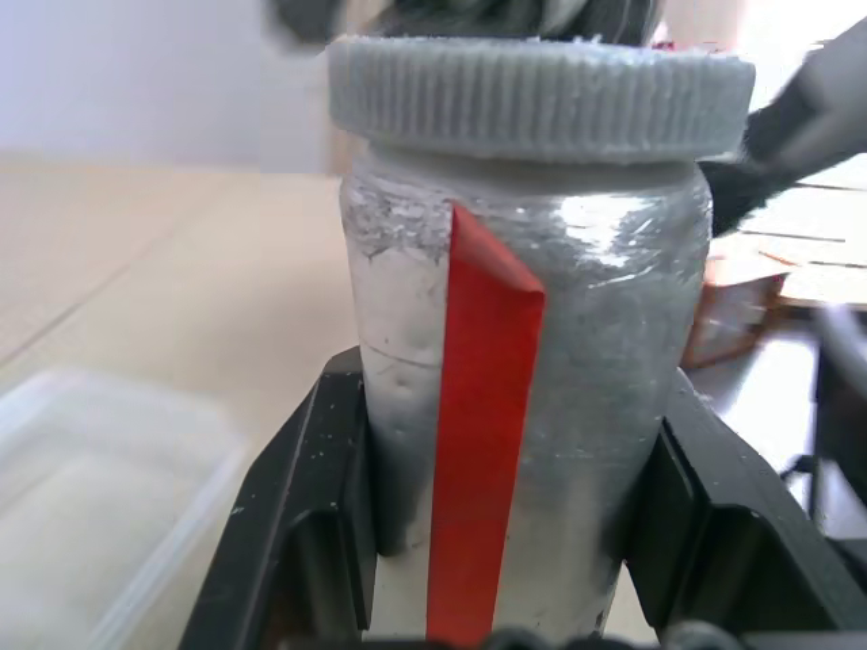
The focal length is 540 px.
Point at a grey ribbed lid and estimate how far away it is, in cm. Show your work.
Location: (401, 102)
Edge pixels: (331, 94), (746, 107)
Size in the image = √((746 - 331)² + (107 - 94)²) = 415 px
Real size ≈ 4.6 cm
Depth = focal length × real size / size in the image = 540 × 4.6 / 415 = 6.0 cm
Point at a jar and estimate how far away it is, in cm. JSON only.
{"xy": [566, 145], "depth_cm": 5.3}
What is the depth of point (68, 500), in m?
0.22
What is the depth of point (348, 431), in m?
0.07
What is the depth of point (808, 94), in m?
0.29
